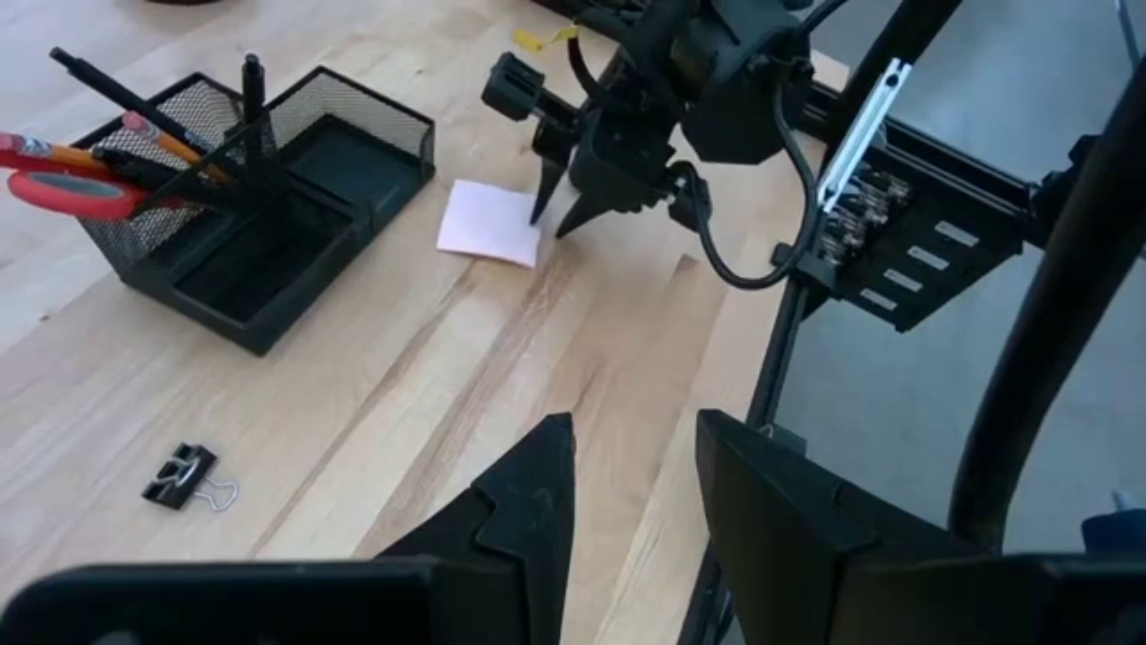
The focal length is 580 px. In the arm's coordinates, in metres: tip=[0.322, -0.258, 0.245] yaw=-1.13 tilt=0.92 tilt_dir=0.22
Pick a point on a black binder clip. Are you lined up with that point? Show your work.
Black binder clip: at (172, 486)
Spot straight below the gripper: (470, 593)
Gap right in the picture ≈ -0.162 m
Gap up in the picture ≈ 0.046 m
Picture right, in the arm's axes = (cos(yaw), sin(yaw)) = (cos(-1.13), sin(-1.13)) = (0.427, -0.904)
Picture up, in the arm's axes = (-sin(yaw), cos(yaw)) = (0.904, 0.427)
Move = gap right × picture right + gap up × picture up = -0.162 × (0.427, -0.904) + 0.046 × (0.904, 0.427) = (-0.028, 0.166) m
New position = tip + move = (0.322, -0.258) + (-0.028, 0.166) = (0.294, -0.092) m
Length of the move = √((-0.028)² + 0.166²) = 0.168 m
Lined up (within 0.02 m)? 0.168 ≥ 0.02, so no
